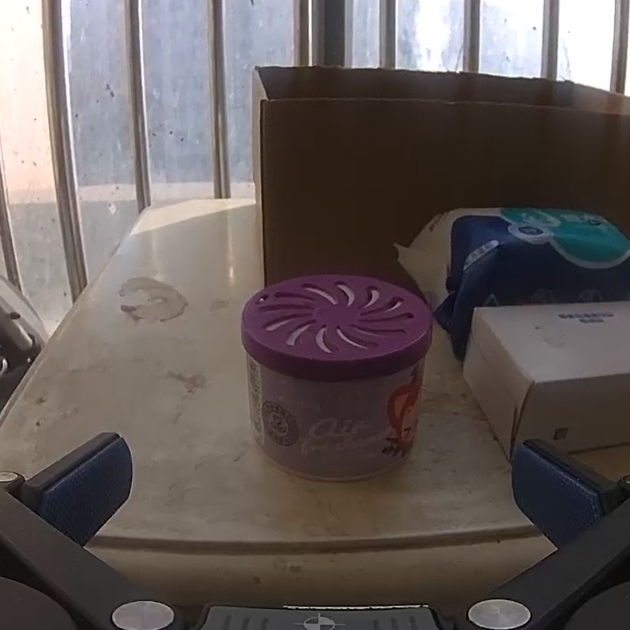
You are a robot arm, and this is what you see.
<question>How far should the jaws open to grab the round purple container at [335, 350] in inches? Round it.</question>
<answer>2 inches</answer>
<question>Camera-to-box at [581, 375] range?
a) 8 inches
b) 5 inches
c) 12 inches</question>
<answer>a) 8 inches</answer>
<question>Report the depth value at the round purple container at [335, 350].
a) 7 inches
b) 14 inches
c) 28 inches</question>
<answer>a) 7 inches</answer>
